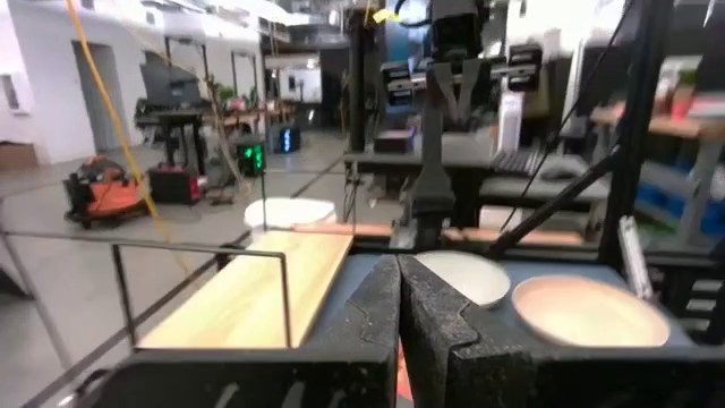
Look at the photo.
extra depth of pixel (165,227) over pixel (483,214) ... 185 cm
3D distance between pixel (423,345) and pixel (656,210) ... 303 cm
distance from pixel (683,34) to pixel (100,101) ... 568 cm
pixel (656,210) camera depth ... 241 cm
